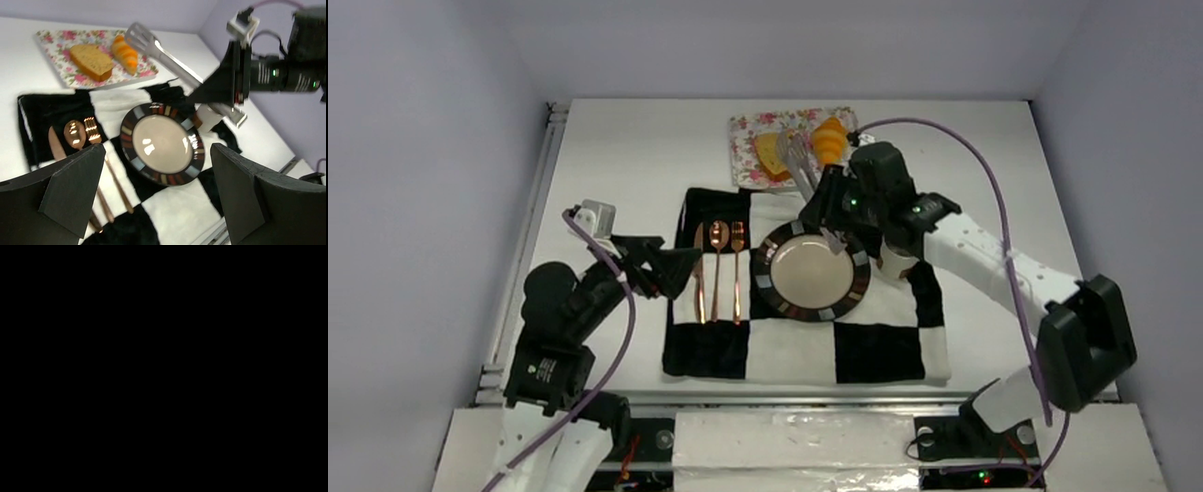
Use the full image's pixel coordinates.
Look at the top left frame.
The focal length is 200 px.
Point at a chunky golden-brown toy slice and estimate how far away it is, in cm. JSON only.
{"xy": [92, 61], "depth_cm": 52.2}
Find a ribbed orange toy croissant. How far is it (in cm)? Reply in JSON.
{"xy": [125, 53], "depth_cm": 58.2}
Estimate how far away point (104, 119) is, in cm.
45.6
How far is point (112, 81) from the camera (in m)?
0.549
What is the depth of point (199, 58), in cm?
85.4
